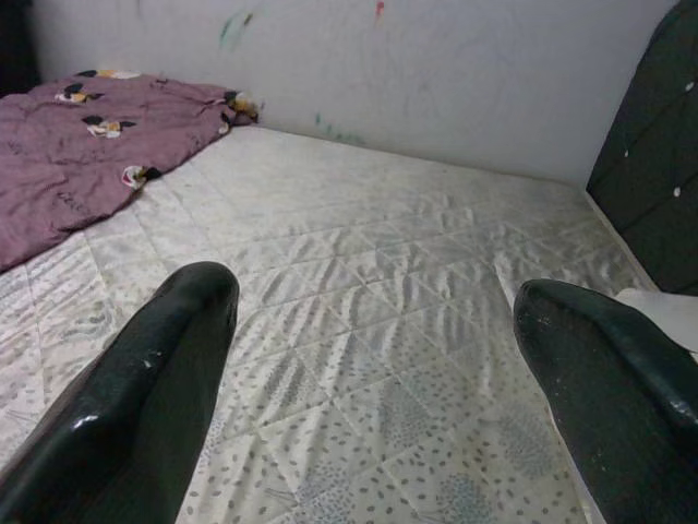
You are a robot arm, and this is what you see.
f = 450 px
1. depth of the mattress at pixel (x=372, y=217)
0.986 metres
2. How much further from the lens than point (x=393, y=452) is point (x=295, y=340)?
0.129 metres
3. Could you estimate how far point (x=320, y=158) is from the camera?
1.247 metres
